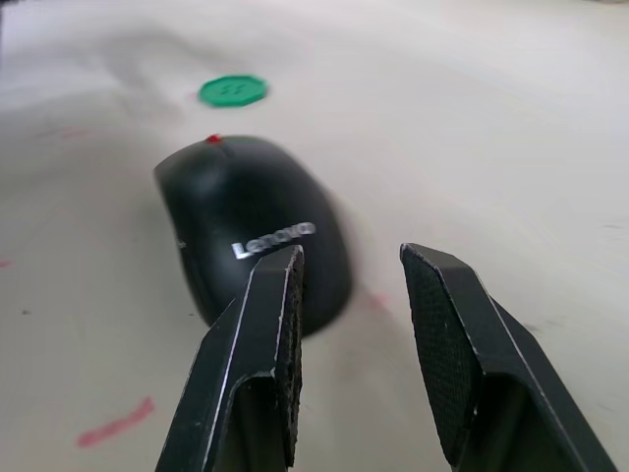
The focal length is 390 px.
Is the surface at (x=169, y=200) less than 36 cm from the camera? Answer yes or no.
Yes

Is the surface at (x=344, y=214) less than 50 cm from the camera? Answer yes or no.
Yes

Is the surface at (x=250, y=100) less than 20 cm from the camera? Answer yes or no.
No

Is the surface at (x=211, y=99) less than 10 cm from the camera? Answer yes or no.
No

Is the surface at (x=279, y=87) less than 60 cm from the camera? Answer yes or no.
Yes

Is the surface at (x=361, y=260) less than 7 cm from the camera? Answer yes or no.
No

